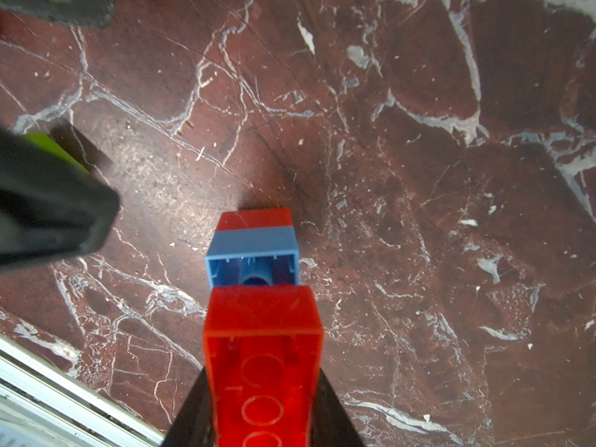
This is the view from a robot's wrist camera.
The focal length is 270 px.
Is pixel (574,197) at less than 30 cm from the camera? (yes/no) Yes.
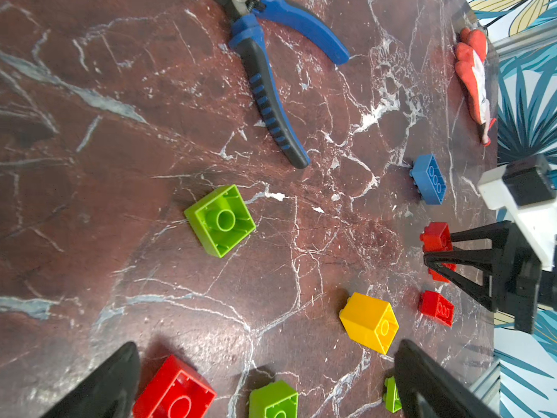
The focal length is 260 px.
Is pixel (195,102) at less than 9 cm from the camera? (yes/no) No.
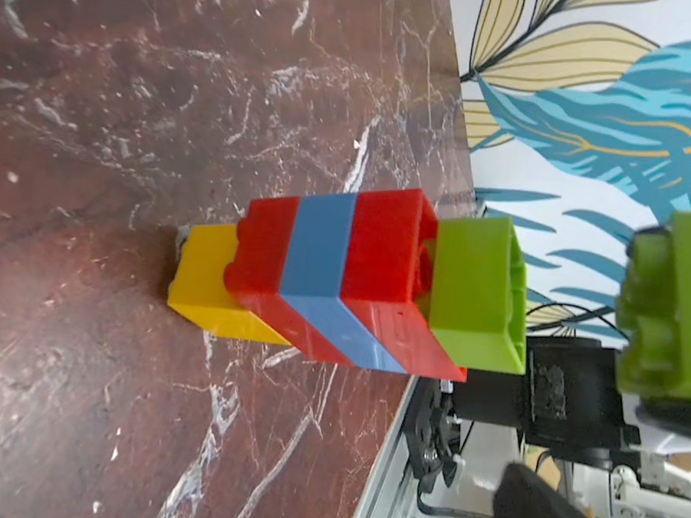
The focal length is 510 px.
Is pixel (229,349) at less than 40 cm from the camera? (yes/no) Yes.
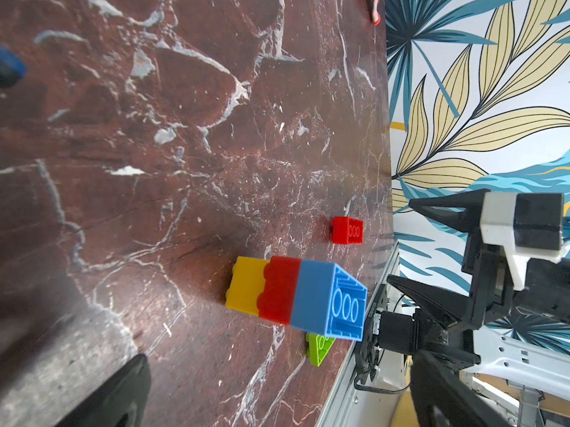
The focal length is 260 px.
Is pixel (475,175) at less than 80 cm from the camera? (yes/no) Yes.
